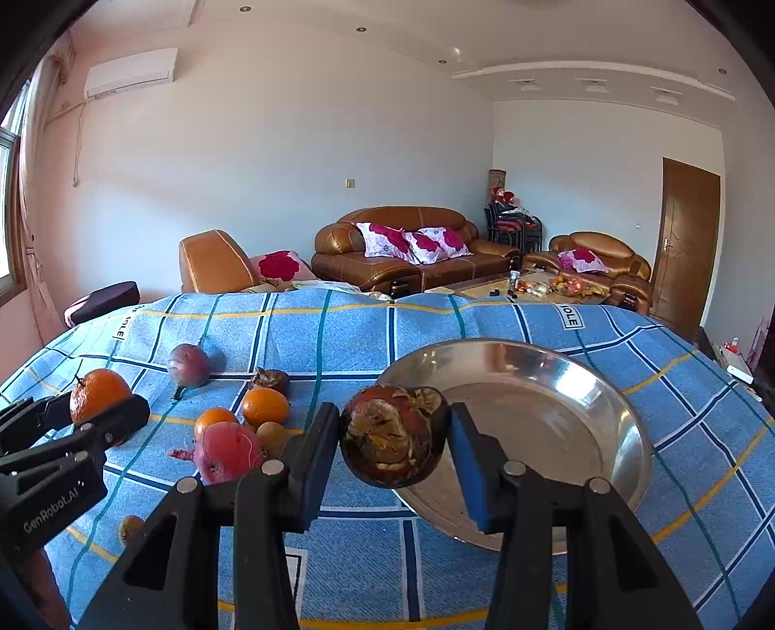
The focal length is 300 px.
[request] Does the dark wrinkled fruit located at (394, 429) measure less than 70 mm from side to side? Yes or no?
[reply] Yes
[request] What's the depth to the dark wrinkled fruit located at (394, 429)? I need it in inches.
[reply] ~4.0 in
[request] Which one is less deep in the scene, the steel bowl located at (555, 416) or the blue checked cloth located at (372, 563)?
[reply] The blue checked cloth
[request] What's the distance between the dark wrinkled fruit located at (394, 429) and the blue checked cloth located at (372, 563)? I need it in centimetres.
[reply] ~10.3 cm
